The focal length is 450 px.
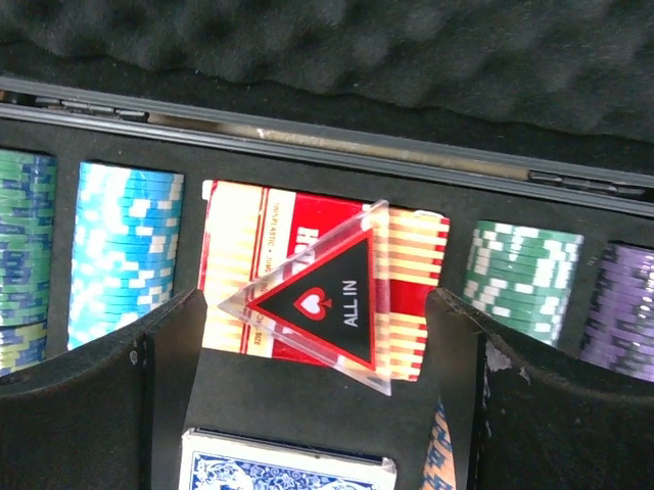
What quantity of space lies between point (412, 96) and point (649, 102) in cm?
8.5

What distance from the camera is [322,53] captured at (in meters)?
0.159

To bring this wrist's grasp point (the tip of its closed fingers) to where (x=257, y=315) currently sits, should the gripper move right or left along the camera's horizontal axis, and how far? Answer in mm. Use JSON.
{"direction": "left", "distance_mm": 22}

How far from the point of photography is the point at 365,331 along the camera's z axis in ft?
0.528

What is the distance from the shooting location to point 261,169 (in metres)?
0.170

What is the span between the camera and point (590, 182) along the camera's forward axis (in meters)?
0.168

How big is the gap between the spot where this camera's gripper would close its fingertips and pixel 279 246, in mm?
27

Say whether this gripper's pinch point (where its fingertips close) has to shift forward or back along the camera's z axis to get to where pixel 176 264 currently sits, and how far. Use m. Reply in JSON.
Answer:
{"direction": "forward", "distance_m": 0.027}

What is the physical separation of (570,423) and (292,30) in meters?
0.143

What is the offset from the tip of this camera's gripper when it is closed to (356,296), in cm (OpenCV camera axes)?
(1.4, 0.1, 1.0)

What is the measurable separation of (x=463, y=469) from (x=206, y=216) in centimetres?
11.7

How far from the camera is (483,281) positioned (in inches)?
6.52

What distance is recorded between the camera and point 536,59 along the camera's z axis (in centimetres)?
15.4

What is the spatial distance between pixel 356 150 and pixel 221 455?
0.446 ft

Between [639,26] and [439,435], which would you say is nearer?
[639,26]

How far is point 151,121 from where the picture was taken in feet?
0.550

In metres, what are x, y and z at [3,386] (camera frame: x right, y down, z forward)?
(-0.051, 0.022, 0.068)

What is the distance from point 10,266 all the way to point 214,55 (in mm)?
112

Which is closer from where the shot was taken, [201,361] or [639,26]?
[639,26]

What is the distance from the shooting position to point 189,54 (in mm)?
163

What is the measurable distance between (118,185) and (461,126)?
127 mm

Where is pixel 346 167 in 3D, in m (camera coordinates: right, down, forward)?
(0.008, -0.029, 0.170)

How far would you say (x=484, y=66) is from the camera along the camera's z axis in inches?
6.20

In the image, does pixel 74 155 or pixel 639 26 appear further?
pixel 74 155

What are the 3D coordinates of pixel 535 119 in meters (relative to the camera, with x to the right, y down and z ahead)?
(0.078, -0.047, 0.168)
